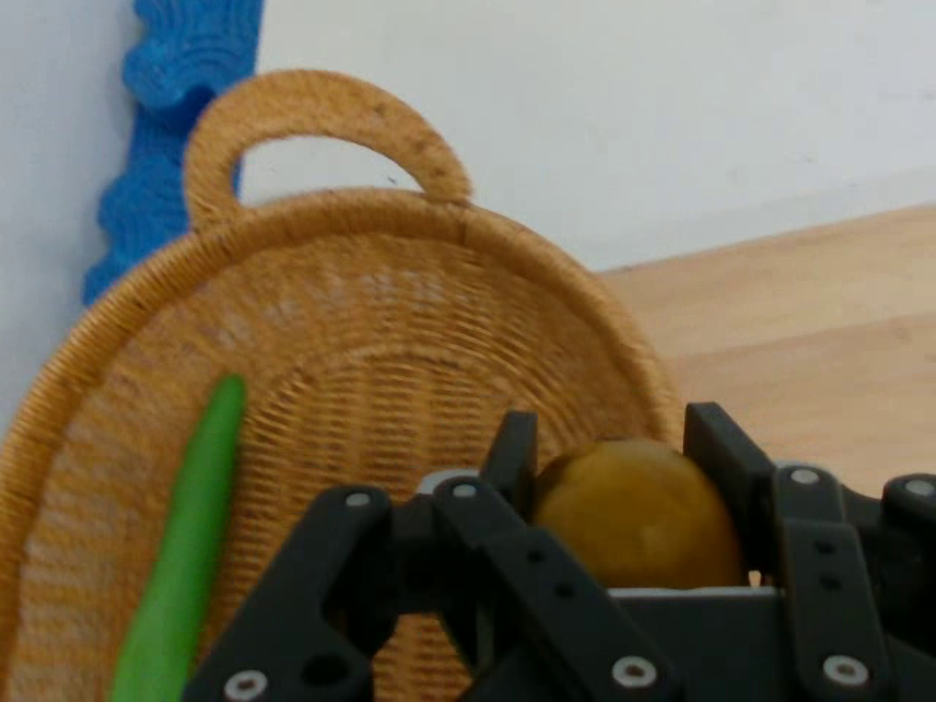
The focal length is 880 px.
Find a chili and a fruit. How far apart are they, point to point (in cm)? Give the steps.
Chili: pixel (185, 556), depth ~ 35.2 cm
Fruit: pixel (636, 516), depth ~ 15.7 cm
Offset in the image plane ~ 15.1 cm
Depth offset = 35.2 - 15.7 = 19.5 cm
Total distance = sqrt(offset in the image plane**2 + depth offset**2) = sqrt(15.1**2 + 19.5**2) = 24.7 cm
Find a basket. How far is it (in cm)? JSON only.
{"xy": [364, 366], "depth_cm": 38.7}
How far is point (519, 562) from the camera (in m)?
0.116
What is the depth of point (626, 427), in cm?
31.5
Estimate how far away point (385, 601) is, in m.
0.144
